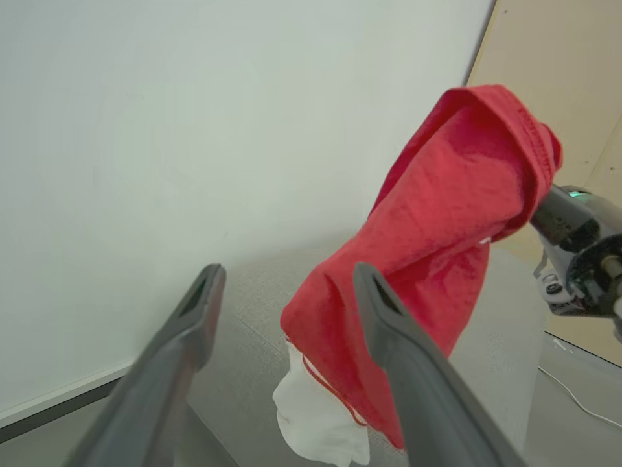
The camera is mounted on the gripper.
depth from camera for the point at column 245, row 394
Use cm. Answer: 45.8 centimetres
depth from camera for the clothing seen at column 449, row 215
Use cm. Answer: 15.8 centimetres
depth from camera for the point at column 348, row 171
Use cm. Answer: 103.9 centimetres
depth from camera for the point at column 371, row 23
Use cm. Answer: 84.2 centimetres
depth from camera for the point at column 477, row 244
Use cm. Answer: 16.9 centimetres
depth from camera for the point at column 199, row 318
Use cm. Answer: 8.0 centimetres
